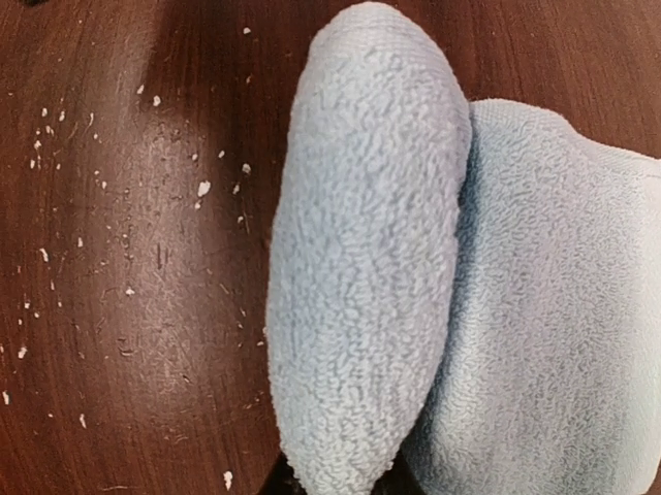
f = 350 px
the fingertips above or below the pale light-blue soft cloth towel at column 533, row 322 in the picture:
Below.
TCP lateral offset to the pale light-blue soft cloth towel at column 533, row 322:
Right 6.2 centimeters.
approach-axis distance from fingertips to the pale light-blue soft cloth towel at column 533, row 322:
1.8 centimeters.
